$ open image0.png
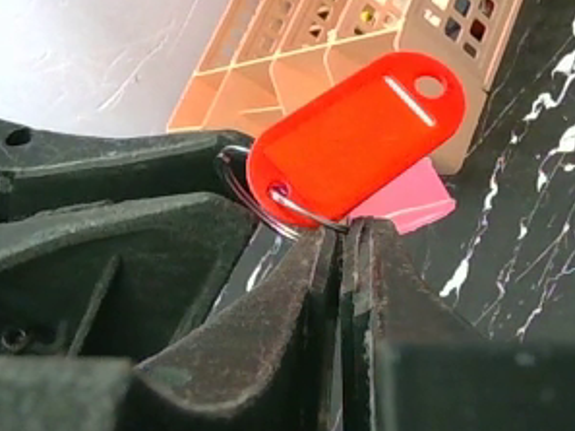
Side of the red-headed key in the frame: right.
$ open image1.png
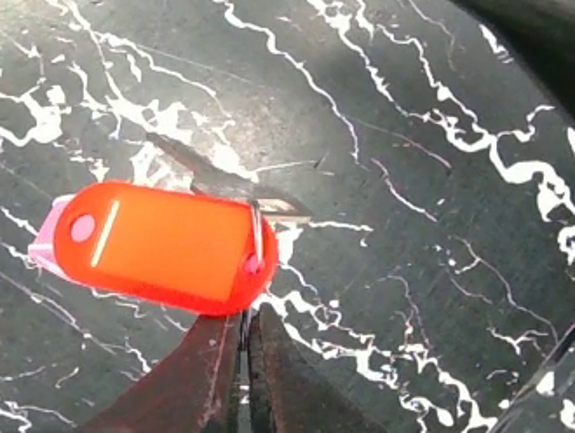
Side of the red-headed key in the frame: left.
